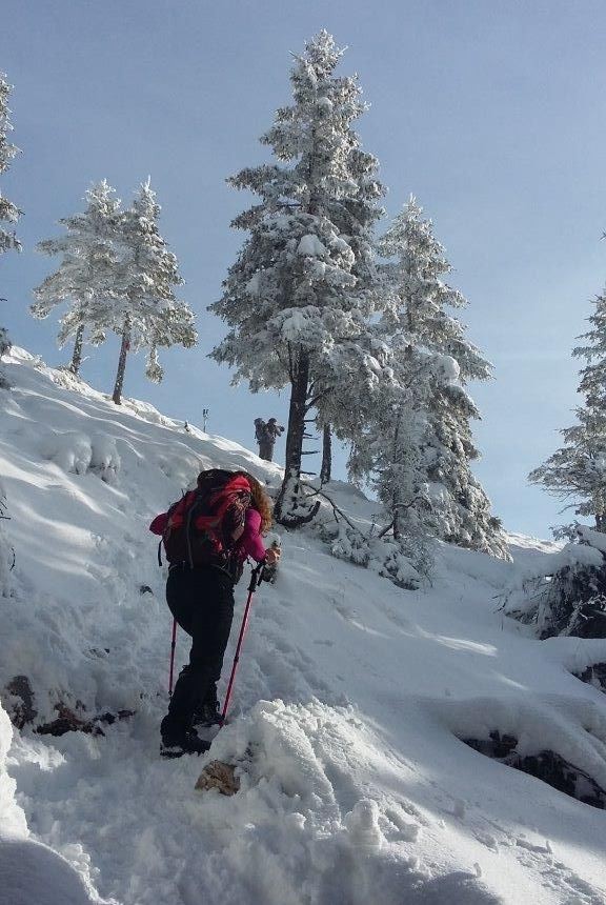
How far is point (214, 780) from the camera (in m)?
3.72
